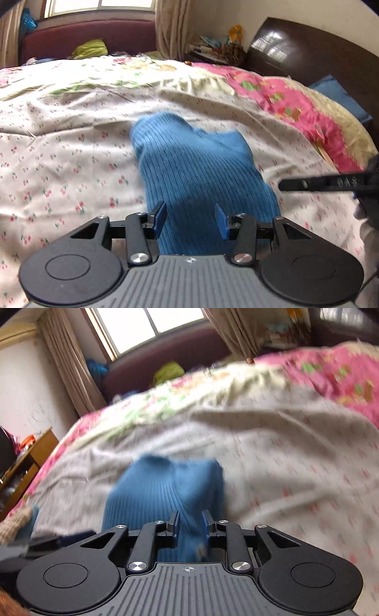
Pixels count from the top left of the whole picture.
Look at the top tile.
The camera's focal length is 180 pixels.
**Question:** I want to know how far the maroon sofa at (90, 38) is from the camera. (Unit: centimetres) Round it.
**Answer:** 126 centimetres

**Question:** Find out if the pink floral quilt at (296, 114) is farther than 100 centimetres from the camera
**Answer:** No

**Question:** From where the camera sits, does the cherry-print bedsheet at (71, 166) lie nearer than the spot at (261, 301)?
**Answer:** No

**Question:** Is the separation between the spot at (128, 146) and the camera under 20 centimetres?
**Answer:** No

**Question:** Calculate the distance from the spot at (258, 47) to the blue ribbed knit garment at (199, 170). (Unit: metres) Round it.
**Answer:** 1.43 metres

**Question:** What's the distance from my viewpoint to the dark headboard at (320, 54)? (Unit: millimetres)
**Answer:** 686 millimetres

